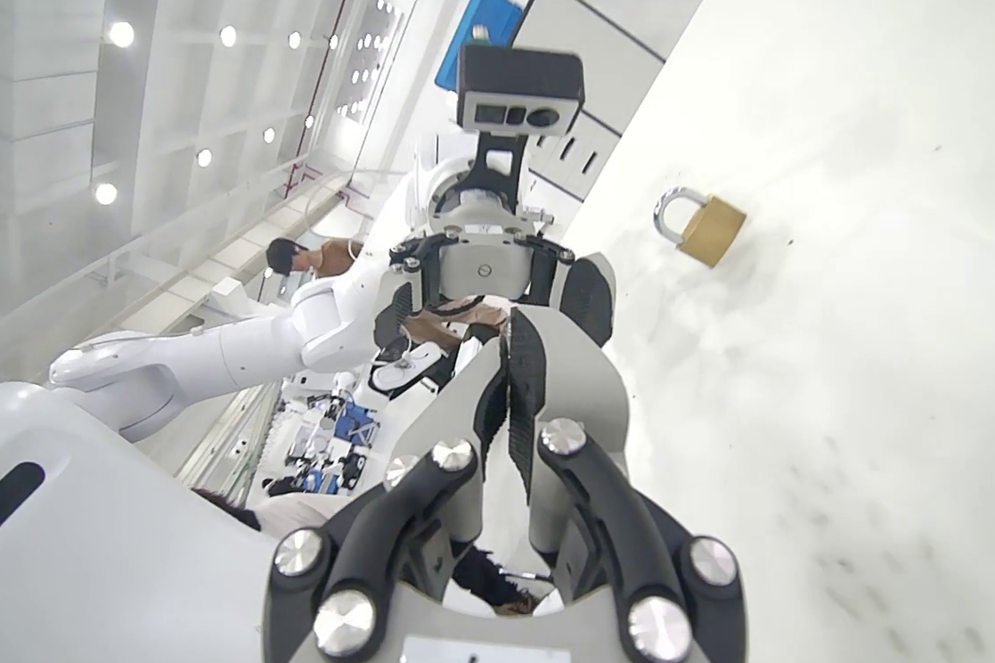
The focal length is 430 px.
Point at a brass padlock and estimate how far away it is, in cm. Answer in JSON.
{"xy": [712, 231], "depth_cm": 29.8}
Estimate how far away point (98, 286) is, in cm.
394.4
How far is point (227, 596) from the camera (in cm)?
36.0
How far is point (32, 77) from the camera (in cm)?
253.9
